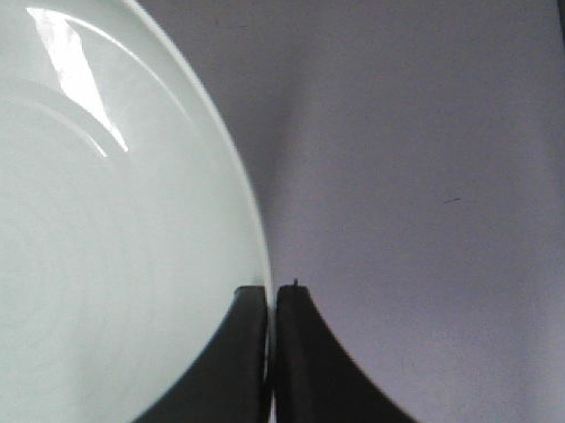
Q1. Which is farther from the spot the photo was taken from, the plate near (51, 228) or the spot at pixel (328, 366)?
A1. The plate near (51, 228).

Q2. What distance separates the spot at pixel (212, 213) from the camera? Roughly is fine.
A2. Roughly 16 centimeters.

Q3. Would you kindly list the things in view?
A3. White plate, dark gripper fingers, greyish surface

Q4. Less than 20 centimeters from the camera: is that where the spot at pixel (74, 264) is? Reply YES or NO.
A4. YES.

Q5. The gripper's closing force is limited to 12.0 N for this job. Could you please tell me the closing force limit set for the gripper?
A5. The gripper's closing force is limited to 12.0 N.

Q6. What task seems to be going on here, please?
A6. The gripper seems to be grasping or releasing a white plate by its rim.

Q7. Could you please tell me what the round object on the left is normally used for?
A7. Serving or holding food

